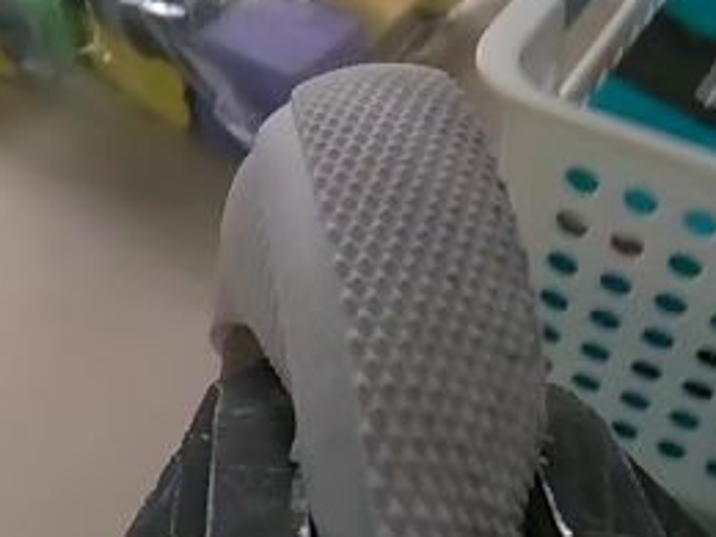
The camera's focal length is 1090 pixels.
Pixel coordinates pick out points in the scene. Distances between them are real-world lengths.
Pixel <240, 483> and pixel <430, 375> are 0.5 inches apart.
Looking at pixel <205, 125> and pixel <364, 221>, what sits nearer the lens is pixel <364, 221>.
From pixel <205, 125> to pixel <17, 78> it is 3.9 inches.
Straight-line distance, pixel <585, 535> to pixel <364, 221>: 1.0 inches.
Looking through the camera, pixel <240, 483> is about 2.7 inches away.
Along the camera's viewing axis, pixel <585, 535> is 2.6 inches out.
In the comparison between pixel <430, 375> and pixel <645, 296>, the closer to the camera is pixel <430, 375>.
